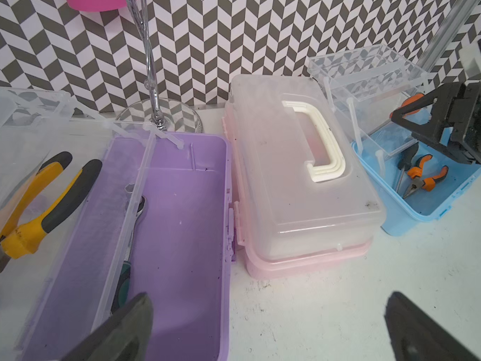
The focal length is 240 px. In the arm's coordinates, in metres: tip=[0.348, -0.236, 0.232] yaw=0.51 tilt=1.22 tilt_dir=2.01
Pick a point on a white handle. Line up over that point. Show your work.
White handle: pixel (326, 172)
Going straight down, the gripper lands at: (221, 344)
Error right in the image ≈ 0.109 m
Error up in the image ≈ 0.154 m
Image right, in the arm's axes = (cos(yaw), sin(yaw)) = (cos(0.51), sin(0.51)) = (0.873, 0.488)
Image up, in the arm's axes = (-sin(yaw), cos(yaw)) = (-0.488, 0.873)
Move = error right × image right + error up × image up = 0.109 × (0.873, 0.488) + 0.154 × (-0.488, 0.873) = (0.020, 0.188) m
Target = tip + move = (0.348, -0.236) + (0.020, 0.188) = (0.368, -0.048) m
Length of the move = √(0.020² + 0.188²) = 0.189 m
Lined up before the move (within 0.02 m)? 0.189 ≥ 0.02, so no
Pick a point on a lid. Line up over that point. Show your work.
Lid: pixel (317, 209)
Going straight down, the gripper lands at: (221, 344)
Error right in the image ≈ 0.091 m
Error up in the image ≈ 0.109 m
Image right, in the arm's axes = (cos(yaw), sin(yaw)) = (cos(0.51), sin(0.51)) = (0.873, 0.488)
Image up, in the arm's axes = (-sin(yaw), cos(yaw)) = (-0.488, 0.873)
Move = error right × image right + error up × image up = 0.091 × (0.873, 0.488) + 0.109 × (-0.488, 0.873) = (0.026, 0.140) m
Target = tip + move = (0.348, -0.236) + (0.026, 0.140) = (0.374, -0.096) m
Length of the move = √(0.026² + 0.140²) = 0.142 m
Lined up before the move (within 0.02 m)? 0.142 ≥ 0.02, so no
